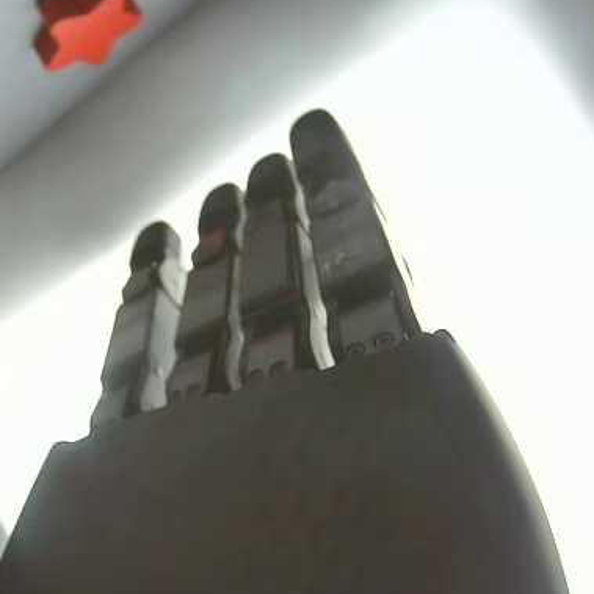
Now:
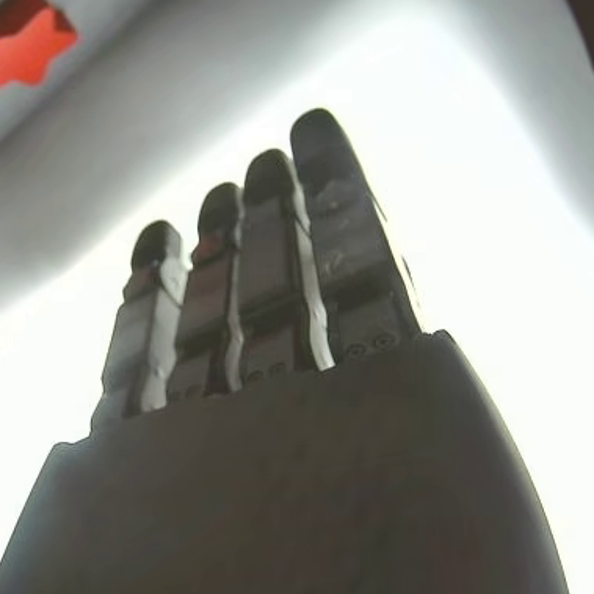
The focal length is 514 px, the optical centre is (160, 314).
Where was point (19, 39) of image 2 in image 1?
[89, 19]
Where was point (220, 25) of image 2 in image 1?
[279, 9]
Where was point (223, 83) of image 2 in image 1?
[279, 67]
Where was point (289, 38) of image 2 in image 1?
[348, 23]
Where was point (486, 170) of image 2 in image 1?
[543, 159]
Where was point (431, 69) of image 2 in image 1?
[491, 57]
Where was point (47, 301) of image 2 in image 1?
[94, 280]
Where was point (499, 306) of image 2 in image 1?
[549, 296]
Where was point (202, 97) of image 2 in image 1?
[258, 81]
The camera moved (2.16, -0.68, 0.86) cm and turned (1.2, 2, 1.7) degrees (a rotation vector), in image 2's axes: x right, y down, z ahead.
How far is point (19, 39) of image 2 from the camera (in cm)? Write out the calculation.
Match in image 1: (89, 19)
Lens distortion: small
Corrected for the turn = (89, 19) rotated by (-1.2, -2, -1.7) degrees = (63, 34)
Disparity in x = 63 − 19 = 44 px
Pixels from centre = 63 − 160 = -97 px
Depth = (focal length × move right − pixels from centre × move ahead) ÷ disparity = (514 × 2.16 − (-97) × 0.86) ÷ 44 = (1110.24 − (-83.42)) ÷ 44 = 1193.66 ÷ 44 = 27.1 cm
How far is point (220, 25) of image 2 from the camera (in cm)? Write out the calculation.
Match in image 1: (279, 9)
Lens distortion: small
Corrected for the turn = (279, 9) rotated by (-1.2, -2, -1.7) degrees = (250, 22)
Disparity in x = 250 − 220 = 30 px
Pixels from centre = 250 − 160 = 90 px
Depth = (focal length × move right − pixels from centre × move ahead) ÷ disparity = (514 × 2.16 − 90 × 0.86) ÷ 30 = (1110.24 − 77.4) ÷ 30 = 1032.84 ÷ 30 = 34.4 cm
